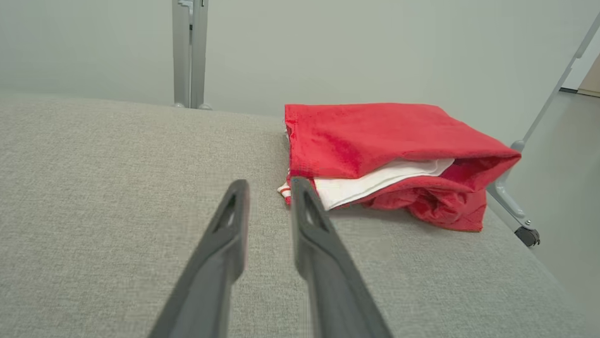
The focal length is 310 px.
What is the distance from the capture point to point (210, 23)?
0.67 m

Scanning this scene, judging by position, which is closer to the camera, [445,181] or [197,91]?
[445,181]

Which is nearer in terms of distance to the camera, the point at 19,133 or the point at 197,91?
the point at 19,133

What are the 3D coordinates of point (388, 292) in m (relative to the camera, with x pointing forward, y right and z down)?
(0.246, 0.066, 0.092)

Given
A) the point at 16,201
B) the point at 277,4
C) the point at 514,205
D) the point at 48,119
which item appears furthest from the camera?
the point at 514,205

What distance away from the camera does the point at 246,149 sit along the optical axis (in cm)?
36.6

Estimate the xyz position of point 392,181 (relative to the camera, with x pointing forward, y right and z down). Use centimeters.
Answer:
(29.5, 8.3, 1.1)

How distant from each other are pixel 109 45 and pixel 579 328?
2.779 ft

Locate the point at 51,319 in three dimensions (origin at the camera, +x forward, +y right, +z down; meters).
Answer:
(0.167, -0.147, 0.090)

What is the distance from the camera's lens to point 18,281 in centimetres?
17.6

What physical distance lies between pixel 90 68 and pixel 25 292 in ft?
2.14

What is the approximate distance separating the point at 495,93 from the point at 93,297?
1006 mm

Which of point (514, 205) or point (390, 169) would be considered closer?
point (390, 169)

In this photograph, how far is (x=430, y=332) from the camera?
22.8 centimetres

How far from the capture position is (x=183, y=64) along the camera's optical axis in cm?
69.9

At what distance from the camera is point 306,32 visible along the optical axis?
2.376 ft

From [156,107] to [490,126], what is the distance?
35.68 inches

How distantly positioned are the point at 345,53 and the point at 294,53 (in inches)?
4.90

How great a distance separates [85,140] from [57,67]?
50.3 centimetres

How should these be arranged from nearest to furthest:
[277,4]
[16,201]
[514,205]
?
[16,201]
[277,4]
[514,205]

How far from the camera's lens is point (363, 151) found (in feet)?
1.03

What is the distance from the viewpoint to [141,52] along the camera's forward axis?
66.4cm

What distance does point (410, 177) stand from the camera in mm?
296
